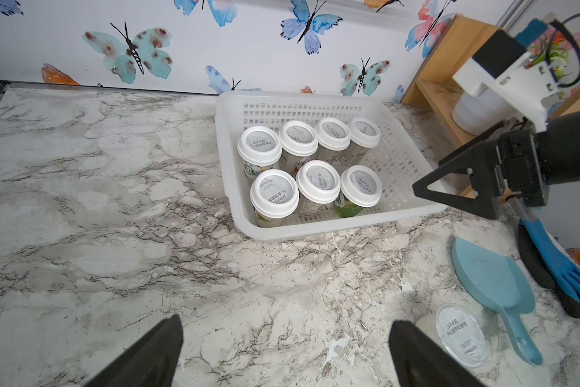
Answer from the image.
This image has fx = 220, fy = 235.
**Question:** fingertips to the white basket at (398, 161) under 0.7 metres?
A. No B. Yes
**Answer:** B

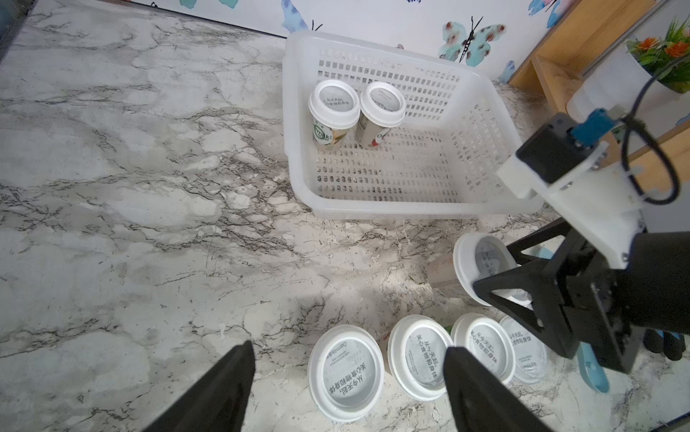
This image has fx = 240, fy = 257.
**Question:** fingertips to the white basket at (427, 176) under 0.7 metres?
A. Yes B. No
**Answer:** A

